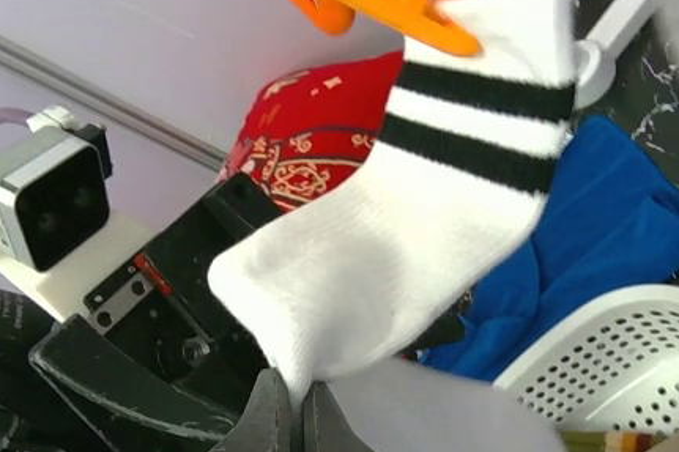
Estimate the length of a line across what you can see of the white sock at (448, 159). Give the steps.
Physical size ~ 11.1 cm
Endpoints: (273, 362), (571, 17)
Size in pixels = sqrt((571 - 273)**2 + (362 - 17)**2) = 456 px
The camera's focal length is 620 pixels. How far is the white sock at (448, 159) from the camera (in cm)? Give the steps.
Depth = focal length * physical size / size in pixels = 620 * 11.1 / 456 = 15.1 cm
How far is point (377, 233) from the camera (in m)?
0.18
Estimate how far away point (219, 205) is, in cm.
25.5
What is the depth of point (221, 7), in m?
0.76
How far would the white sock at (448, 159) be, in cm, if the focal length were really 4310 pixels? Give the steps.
Depth = focal length * physical size / size in pixels = 4310 * 11.1 / 456 = 104.9 cm
